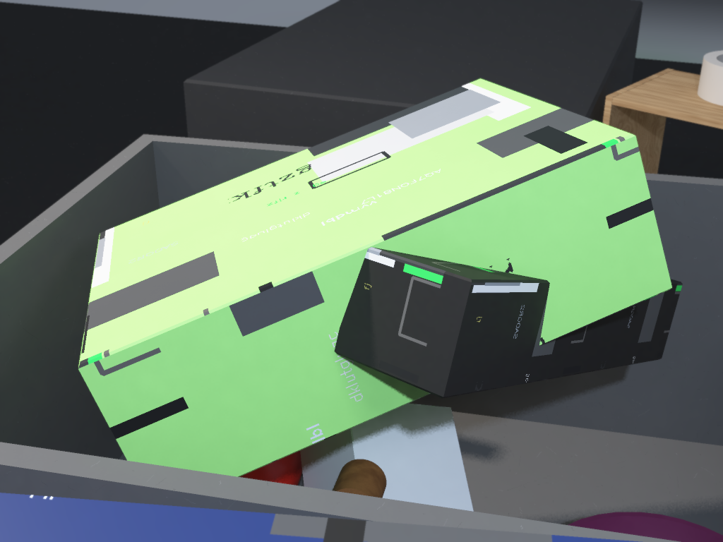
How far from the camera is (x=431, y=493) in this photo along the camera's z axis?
435 millimetres

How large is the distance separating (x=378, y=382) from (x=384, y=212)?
60 millimetres

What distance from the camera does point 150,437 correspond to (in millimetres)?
315

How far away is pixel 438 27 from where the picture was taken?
1.630 meters

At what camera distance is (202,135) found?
4.464ft

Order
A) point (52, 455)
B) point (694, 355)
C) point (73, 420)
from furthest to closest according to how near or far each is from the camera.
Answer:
point (694, 355) > point (73, 420) > point (52, 455)

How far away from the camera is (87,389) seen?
0.502 metres

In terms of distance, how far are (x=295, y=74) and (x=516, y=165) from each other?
1.068 m

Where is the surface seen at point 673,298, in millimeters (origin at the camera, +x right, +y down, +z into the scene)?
(146, 13, 438)

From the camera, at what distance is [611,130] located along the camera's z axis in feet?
1.079

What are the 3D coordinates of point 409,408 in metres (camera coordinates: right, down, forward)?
(0.023, 0.068, 0.459)

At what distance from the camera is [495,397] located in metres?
0.584

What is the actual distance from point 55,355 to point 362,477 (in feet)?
0.571

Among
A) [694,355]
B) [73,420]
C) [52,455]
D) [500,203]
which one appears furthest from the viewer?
[694,355]

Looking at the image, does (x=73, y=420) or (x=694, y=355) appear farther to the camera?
(x=694, y=355)

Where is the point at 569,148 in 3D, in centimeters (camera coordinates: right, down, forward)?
(7.3, -4.3, 32.7)

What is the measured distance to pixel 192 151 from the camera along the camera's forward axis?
551mm

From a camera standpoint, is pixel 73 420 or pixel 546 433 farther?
pixel 546 433

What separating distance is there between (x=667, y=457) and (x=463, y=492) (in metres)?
0.175

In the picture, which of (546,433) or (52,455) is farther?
(546,433)

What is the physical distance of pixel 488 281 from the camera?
11.62 inches

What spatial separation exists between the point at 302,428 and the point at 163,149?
279 mm

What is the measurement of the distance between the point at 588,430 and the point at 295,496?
0.345 m
